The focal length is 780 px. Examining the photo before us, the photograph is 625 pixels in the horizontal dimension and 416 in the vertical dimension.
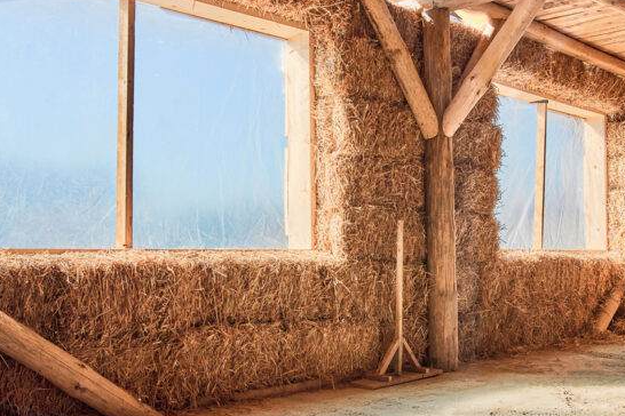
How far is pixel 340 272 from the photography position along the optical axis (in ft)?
17.2

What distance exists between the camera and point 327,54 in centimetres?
544

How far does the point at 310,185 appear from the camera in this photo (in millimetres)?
5498

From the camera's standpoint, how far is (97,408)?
3.88 metres

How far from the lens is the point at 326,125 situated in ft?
18.0

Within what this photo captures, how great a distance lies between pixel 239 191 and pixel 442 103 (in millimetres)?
1708

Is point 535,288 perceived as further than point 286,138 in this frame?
Yes

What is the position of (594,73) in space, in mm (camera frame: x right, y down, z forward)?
(2945, -1404, 8031)

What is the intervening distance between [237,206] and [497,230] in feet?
7.53

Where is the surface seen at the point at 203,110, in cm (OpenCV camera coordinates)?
(-75, -67, 527)

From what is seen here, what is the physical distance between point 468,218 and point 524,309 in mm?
1154

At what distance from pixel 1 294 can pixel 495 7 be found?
14.6 ft

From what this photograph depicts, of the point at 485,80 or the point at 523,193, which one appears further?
the point at 523,193

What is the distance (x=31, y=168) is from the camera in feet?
14.1

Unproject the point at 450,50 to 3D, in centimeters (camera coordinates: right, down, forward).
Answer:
(108, -124, 604)

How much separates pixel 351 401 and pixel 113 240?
1703 millimetres

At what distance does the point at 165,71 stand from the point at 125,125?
1.89 feet

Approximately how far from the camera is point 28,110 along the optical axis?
4251 mm

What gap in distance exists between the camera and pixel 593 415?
4.24 metres

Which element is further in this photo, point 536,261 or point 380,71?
point 536,261

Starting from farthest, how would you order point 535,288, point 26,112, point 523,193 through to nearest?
point 523,193 → point 535,288 → point 26,112

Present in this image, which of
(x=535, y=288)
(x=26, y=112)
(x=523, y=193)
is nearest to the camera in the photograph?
(x=26, y=112)

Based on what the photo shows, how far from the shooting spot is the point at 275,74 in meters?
5.66
